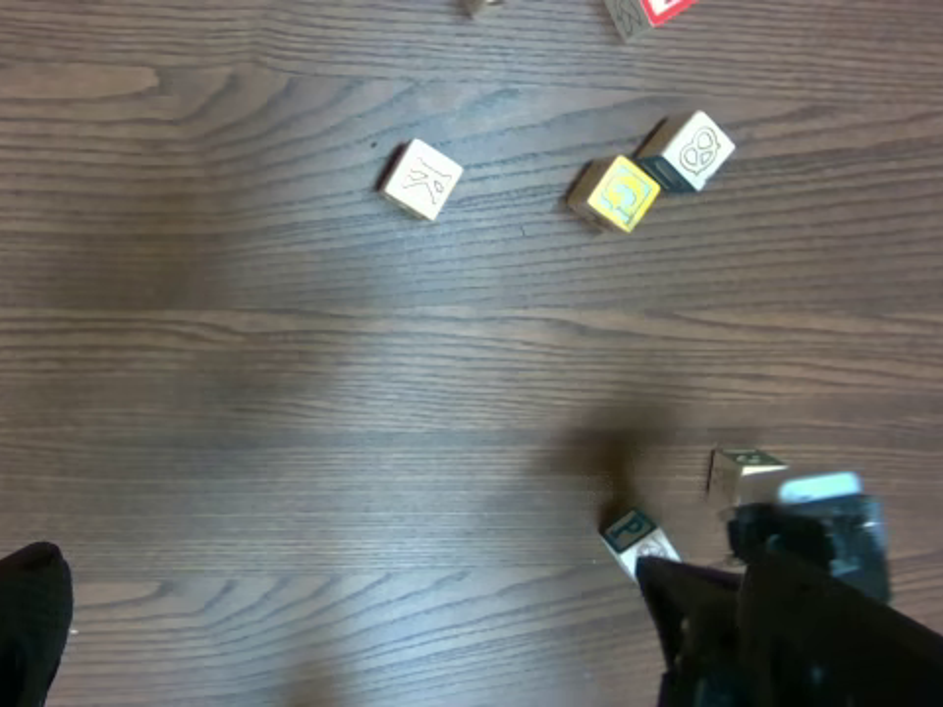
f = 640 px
**In this photo, with respect to the pale cream wooden cube near (421, 183), does the yellow wooden cube near (613, 195) appear left or right?**
right

**Does the pale cream wooden cube near (421, 183) come in narrower than 0.05 metres? (Y/N)**
Y

**Does the yellow wooden cube near (613, 195) measure over 0.02 metres across? (Y/N)**
Y

